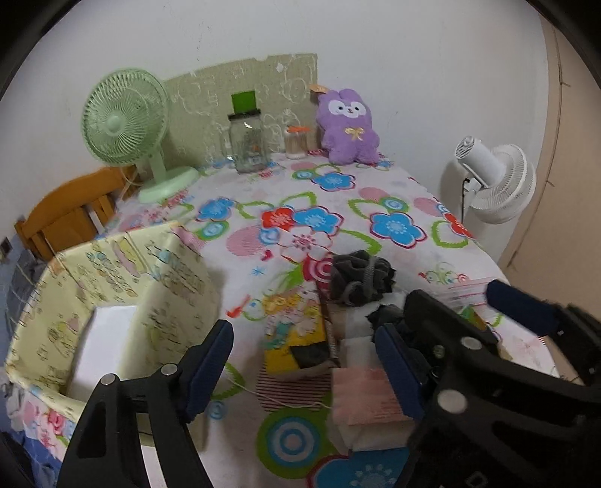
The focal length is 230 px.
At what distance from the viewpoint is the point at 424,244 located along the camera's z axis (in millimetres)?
269

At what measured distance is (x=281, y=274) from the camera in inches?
9.77

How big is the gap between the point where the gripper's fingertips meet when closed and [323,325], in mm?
38

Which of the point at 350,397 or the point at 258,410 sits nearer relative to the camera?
the point at 350,397

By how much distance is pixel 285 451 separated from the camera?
122 millimetres

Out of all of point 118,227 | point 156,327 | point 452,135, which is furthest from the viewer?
point 452,135

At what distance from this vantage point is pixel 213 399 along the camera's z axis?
0.152m

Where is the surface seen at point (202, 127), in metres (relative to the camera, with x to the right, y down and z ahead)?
(-0.272, -0.367, 0.507)

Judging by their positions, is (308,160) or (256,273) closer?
(256,273)

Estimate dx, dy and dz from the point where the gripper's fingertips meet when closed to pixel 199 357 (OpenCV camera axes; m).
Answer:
(-0.042, 0.004, -0.047)

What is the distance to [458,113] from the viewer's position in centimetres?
51.1

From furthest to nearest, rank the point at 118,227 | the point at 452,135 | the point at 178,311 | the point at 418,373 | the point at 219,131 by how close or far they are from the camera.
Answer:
the point at 452,135 → the point at 219,131 → the point at 118,227 → the point at 178,311 → the point at 418,373

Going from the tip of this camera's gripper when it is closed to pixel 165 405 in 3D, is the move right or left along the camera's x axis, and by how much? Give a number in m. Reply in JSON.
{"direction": "left", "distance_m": 0.045}

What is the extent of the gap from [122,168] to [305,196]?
56.9 cm

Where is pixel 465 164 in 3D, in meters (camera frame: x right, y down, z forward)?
(0.470, -0.284, 0.504)

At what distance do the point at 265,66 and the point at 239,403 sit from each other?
2.170 ft

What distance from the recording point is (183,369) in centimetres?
7.5

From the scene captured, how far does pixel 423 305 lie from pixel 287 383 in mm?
124

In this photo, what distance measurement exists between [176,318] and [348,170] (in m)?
0.436

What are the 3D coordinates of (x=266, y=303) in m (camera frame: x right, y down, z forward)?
(-0.030, 0.034, 0.192)

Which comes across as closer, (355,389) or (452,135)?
(355,389)

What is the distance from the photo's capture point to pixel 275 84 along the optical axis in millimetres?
458

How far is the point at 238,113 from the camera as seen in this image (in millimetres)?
393

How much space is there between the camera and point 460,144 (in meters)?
0.512

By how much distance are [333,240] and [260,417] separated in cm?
21.3

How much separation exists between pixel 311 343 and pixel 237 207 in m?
0.281

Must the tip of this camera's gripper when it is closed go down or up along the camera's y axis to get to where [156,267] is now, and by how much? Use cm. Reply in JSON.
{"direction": "up", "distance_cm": 3.2}
